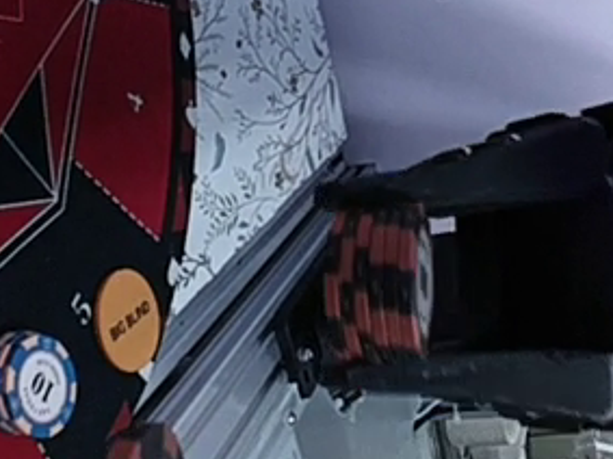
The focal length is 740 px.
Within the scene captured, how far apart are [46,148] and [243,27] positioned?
9.34 inches

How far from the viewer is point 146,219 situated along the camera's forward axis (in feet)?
1.220

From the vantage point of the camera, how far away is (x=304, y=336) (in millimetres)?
532

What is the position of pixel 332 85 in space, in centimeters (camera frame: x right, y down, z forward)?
(2.4, -13.3, 67.3)

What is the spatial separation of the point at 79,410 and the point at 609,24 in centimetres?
58.4

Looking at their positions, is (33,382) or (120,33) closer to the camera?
(33,382)

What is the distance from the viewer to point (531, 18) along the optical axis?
668 mm

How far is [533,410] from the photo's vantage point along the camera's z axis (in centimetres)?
18.6

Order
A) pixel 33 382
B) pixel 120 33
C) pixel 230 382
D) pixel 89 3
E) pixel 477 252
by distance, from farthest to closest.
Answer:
pixel 230 382, pixel 120 33, pixel 89 3, pixel 33 382, pixel 477 252

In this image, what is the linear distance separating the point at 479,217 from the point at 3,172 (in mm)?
182

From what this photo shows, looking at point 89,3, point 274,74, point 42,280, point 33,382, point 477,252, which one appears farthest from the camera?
point 274,74

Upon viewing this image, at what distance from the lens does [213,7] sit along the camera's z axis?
1.520 ft

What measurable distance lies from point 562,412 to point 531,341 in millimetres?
39

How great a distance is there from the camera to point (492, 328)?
0.232 meters

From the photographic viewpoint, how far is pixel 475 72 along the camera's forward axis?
27.78 inches

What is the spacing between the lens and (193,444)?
0.393 m

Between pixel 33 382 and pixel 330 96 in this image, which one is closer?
pixel 33 382

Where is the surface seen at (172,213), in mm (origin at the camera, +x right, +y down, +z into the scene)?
(-73, -8, 396)

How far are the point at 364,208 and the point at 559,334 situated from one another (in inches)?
2.97

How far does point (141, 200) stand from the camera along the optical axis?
1.208ft

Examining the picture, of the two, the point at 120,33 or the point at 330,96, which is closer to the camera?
the point at 120,33

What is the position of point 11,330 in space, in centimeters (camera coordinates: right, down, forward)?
(-11.5, 4.1, 27.4)

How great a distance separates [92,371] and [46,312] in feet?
0.126
